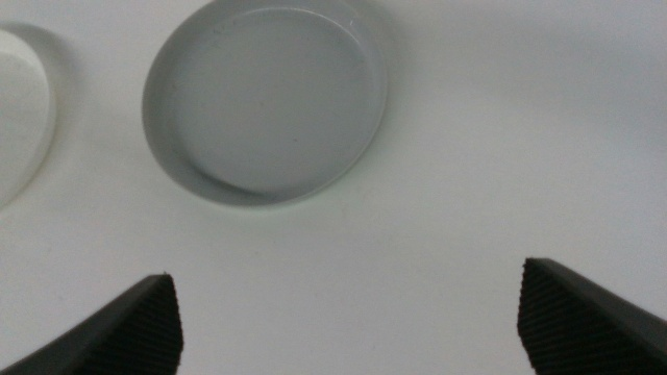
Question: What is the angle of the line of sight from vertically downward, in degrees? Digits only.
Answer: 19

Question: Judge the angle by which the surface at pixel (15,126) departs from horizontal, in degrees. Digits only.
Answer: 1

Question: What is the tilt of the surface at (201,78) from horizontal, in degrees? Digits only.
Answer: 2

